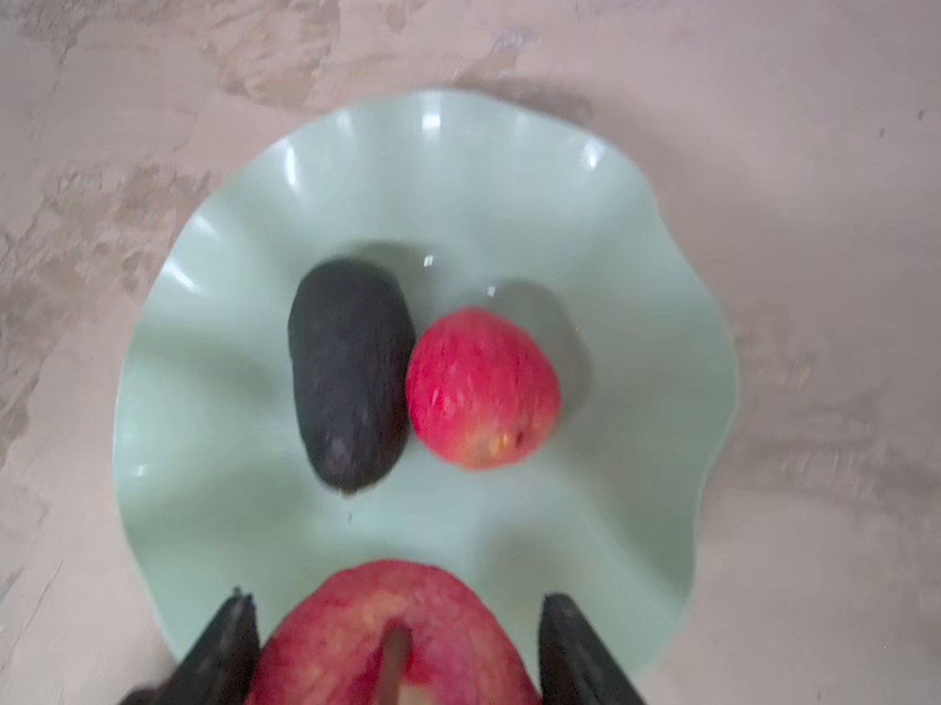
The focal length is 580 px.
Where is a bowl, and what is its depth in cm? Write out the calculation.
Pixel: (607, 231)
Endpoints: (124, 364), (739, 395)
Apparent span = sqrt((739 - 124)^2 + (395 - 364)^2) = 616 px
Real span: about 22.8 cm
Distance = focal length * real span / apparent span = 580 * 22.8 / 616 = 21.5 cm
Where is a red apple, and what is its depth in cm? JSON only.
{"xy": [314, 690], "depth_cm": 7.9}
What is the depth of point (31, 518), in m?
0.309
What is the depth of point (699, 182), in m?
0.260
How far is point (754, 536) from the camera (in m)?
0.212
